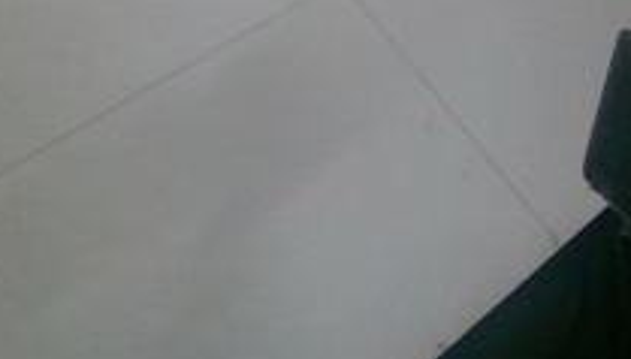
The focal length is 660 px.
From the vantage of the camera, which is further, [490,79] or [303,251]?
[490,79]

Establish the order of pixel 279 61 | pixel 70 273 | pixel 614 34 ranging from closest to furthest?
pixel 70 273 → pixel 279 61 → pixel 614 34

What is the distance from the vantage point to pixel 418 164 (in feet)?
0.671

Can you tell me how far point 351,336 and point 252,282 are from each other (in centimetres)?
3.0

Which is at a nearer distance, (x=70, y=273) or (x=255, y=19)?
(x=70, y=273)

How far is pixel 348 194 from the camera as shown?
0.195 metres

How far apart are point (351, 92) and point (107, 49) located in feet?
0.250

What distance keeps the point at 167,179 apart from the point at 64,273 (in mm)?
37

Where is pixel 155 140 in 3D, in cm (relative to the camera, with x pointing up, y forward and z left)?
(1.1, 18.4, 4.6)

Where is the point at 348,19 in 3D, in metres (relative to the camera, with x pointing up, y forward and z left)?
(0.052, 0.213, -0.011)

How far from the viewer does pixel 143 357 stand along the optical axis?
16.7 cm

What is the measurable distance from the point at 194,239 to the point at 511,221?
0.313 feet

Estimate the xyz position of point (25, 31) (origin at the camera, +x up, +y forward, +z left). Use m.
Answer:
(0.044, 0.182, 0.086)

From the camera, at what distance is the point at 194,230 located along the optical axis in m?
0.179

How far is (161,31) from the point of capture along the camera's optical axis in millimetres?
194

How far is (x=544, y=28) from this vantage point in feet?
0.766

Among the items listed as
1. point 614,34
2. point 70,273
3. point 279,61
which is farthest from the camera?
point 614,34

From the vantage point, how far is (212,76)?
0.638 ft

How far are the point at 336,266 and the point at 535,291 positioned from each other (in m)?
0.060

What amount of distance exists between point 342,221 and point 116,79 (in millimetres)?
78

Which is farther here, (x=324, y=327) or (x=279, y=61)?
(x=279, y=61)

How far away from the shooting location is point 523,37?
0.754ft

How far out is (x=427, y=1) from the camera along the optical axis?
22.4 centimetres
